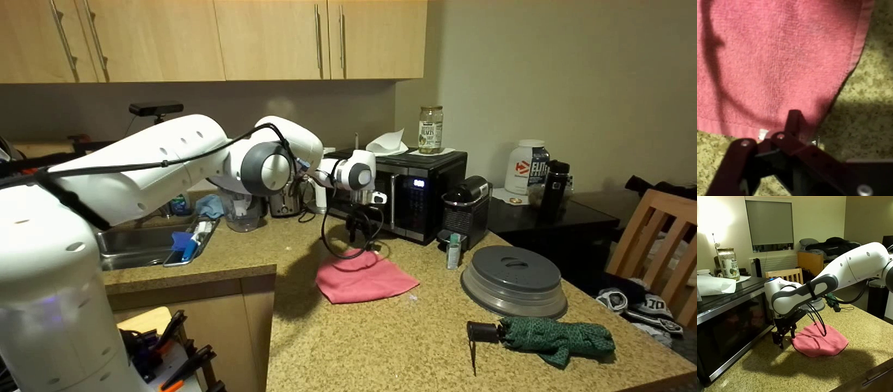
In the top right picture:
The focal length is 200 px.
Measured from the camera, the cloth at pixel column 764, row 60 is 16.6 cm away.
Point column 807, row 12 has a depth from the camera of 15.4 cm.
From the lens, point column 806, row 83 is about 16.5 cm away.
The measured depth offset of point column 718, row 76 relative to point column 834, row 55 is 2.4 cm.
